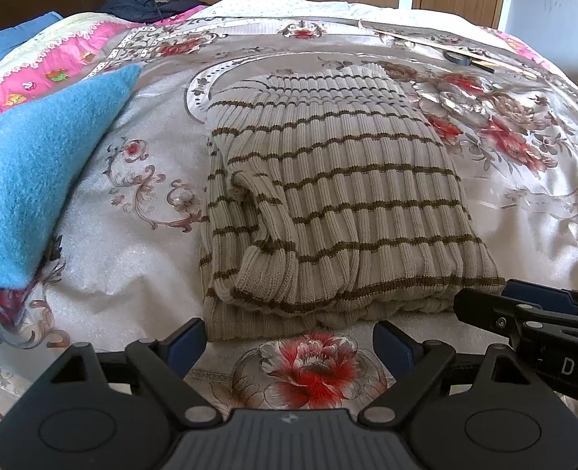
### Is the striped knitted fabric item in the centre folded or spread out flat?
The striped knitted item is folded.

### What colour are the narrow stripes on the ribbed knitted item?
The narrow stripes are dark brown.

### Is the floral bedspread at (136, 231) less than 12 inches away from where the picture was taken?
yes

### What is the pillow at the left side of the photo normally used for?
Supporting the head while resting

